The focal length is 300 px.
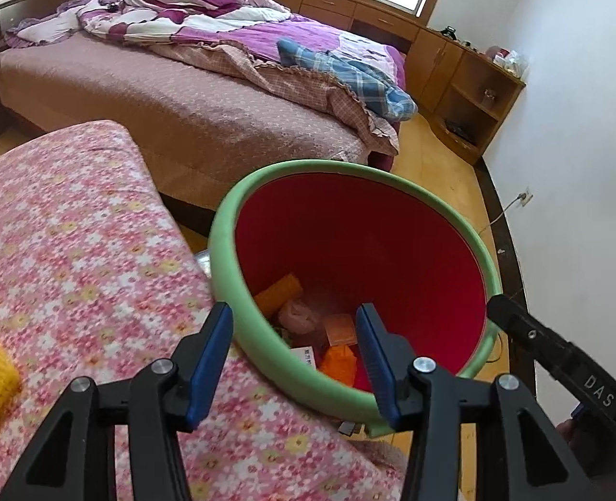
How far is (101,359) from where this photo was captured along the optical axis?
133 mm

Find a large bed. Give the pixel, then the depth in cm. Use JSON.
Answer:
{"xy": [187, 75], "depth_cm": 63.7}

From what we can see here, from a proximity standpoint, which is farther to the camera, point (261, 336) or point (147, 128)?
point (147, 128)

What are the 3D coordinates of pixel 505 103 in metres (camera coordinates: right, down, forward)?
(1.462, -1.040, 1.598)

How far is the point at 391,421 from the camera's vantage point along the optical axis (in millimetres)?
69

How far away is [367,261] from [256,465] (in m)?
0.278

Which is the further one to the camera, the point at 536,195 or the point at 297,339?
the point at 536,195

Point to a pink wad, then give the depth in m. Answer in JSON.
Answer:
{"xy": [302, 312], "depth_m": 0.401}

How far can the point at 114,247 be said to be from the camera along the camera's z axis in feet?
0.591

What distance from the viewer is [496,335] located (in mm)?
194

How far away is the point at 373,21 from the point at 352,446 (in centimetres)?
297.3

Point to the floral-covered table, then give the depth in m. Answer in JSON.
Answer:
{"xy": [62, 262], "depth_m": 0.158}

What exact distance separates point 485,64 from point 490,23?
897mm

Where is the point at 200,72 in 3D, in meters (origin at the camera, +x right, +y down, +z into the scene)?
(-0.289, -0.481, 0.657)

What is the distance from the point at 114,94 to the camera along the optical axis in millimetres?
572

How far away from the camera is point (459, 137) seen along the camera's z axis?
79.63 inches

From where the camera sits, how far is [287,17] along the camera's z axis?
1.434 metres

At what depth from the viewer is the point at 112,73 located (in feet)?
1.935

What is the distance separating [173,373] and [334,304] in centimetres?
35.7

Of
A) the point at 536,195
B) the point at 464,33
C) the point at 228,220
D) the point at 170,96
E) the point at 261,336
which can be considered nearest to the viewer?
the point at 261,336
